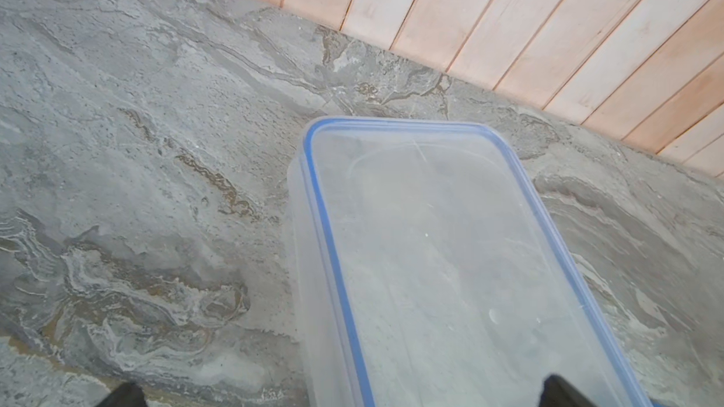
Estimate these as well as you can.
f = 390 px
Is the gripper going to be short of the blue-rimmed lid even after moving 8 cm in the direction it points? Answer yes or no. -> Yes.
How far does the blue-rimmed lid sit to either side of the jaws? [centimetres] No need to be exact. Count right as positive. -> 9
